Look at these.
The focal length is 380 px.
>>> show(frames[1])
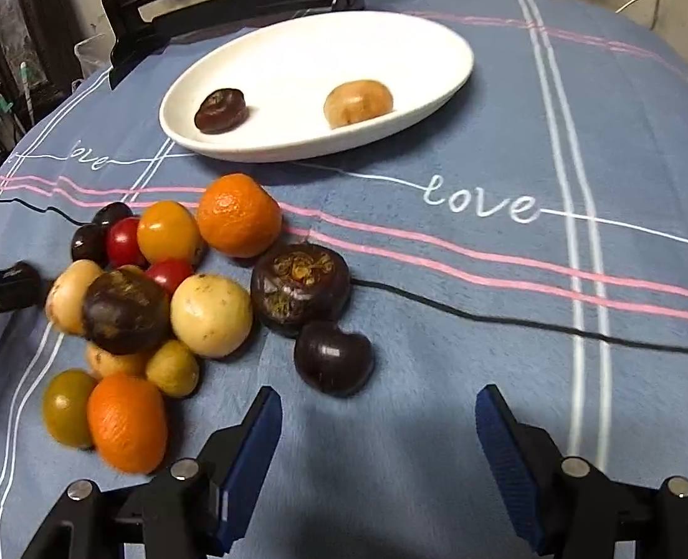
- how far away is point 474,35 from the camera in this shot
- 0.312 m
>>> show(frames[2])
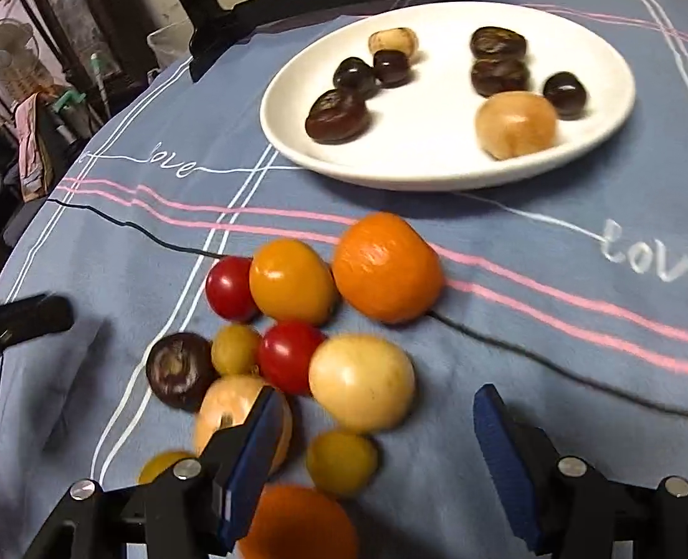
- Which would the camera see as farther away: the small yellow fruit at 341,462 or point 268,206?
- point 268,206
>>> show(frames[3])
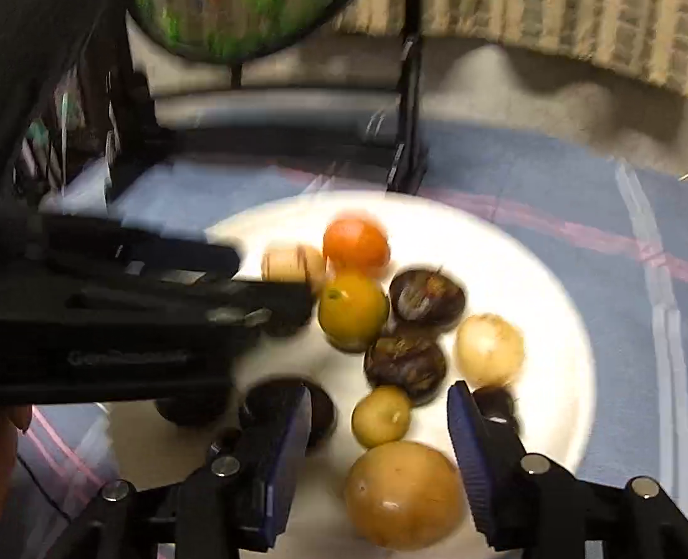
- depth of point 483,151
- 0.380 m
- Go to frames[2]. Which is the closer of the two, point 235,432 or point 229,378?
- point 235,432
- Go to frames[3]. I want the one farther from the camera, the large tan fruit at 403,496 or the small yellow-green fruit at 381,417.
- the small yellow-green fruit
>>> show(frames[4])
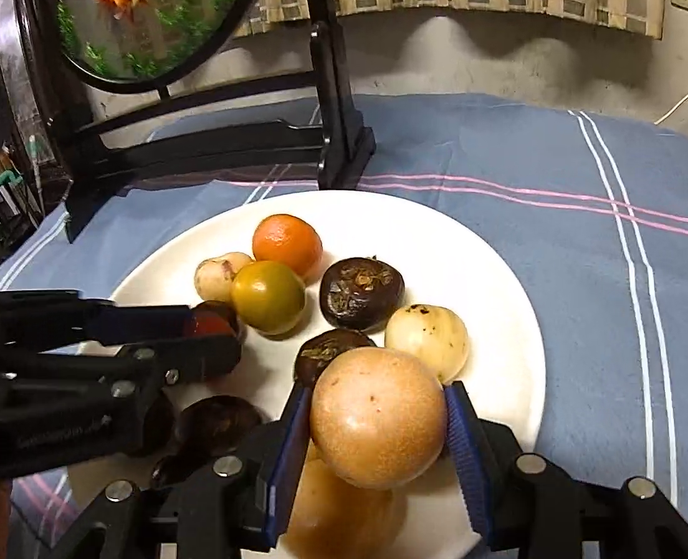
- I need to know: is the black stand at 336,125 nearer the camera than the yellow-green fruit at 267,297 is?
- no
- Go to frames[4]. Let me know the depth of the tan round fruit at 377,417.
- 0.101 m
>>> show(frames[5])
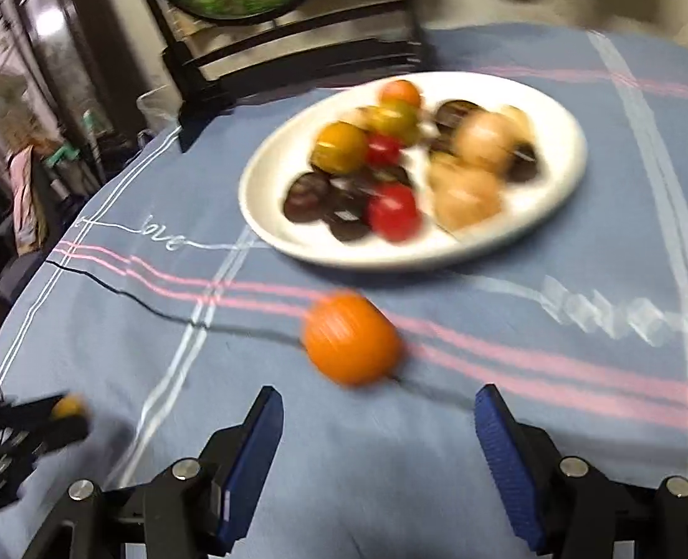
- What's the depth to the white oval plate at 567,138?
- 0.215 m
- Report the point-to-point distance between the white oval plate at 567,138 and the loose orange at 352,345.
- 0.199 m
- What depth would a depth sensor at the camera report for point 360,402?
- 0.181 m
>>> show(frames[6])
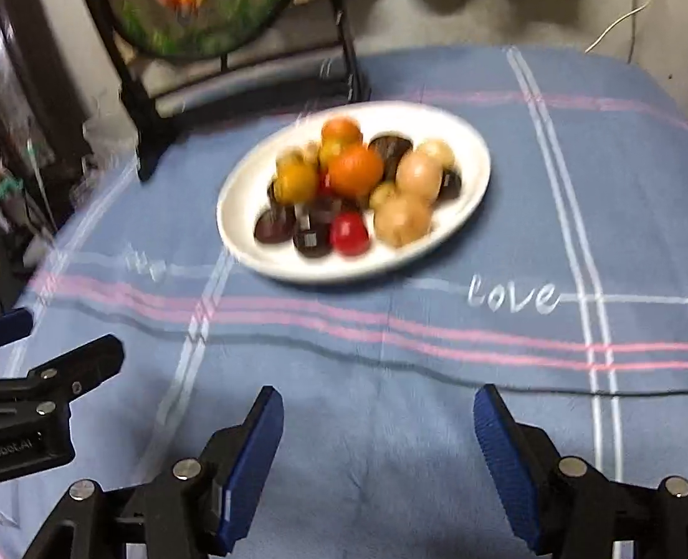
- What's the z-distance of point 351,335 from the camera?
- 0.271 m
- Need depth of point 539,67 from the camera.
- 0.432 m
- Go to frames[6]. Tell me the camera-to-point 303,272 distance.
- 0.274 m
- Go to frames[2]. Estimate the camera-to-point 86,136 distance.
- 1.694 m
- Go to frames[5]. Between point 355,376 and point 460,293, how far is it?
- 0.076 m
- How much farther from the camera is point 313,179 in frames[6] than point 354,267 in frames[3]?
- 0.092 m
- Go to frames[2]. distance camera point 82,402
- 0.202 m
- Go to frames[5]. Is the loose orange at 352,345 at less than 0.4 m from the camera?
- yes
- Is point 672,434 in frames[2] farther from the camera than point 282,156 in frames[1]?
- no
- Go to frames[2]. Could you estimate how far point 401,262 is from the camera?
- 0.140 m
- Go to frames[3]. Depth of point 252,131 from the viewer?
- 0.362 m
